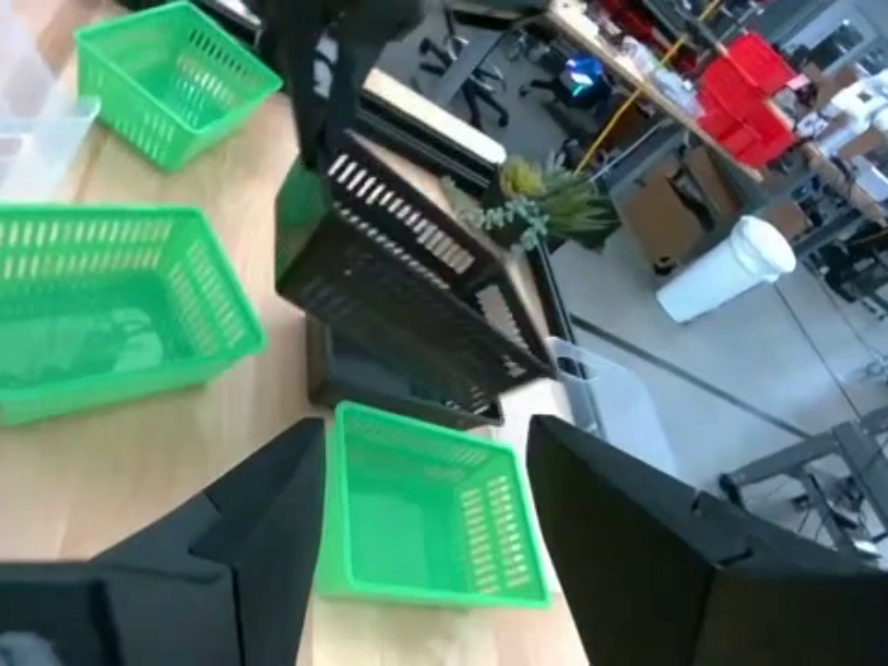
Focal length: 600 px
Suppose you stand behind the camera facing the same way. Which shoulder, left or right, is the green basket at column 108, row 315 closer to?
[A] left
[B] right
Answer: A
Suppose the planner mirrors the frame horizontally. Which side, right or left, holds the green basket at column 108, row 315?
[A] right
[B] left
Answer: A
